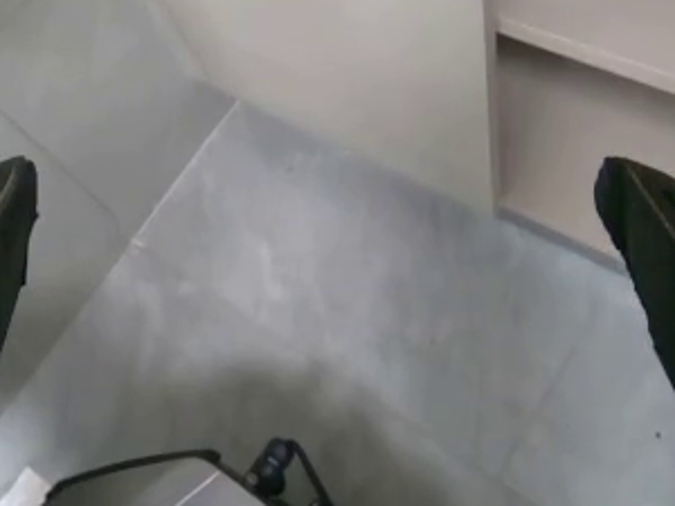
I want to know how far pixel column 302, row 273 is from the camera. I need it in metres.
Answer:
About 0.961 metres.
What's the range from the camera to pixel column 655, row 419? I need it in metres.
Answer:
Somewhere near 0.797 metres.
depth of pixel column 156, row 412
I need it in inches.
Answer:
Somewhere near 38.1 inches.
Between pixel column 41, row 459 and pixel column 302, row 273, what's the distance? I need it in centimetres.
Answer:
Around 44.5 centimetres.
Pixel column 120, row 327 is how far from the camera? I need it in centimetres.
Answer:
Close to 101.4 centimetres.
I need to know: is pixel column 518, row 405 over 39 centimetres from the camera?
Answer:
Yes.
